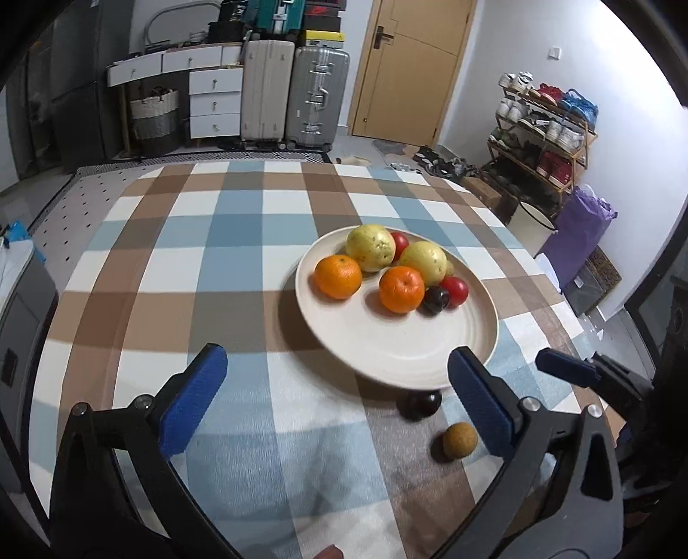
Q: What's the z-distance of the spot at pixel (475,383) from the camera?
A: roughly 85 mm
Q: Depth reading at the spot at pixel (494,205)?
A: roughly 1562 mm
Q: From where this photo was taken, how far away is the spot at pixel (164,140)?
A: roughly 1547 mm
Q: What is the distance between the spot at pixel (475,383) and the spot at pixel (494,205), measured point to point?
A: roughly 1869 mm
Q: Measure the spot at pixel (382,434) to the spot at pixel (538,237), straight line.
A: roughly 1499 mm
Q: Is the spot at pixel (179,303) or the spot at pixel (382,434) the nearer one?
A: the spot at pixel (382,434)
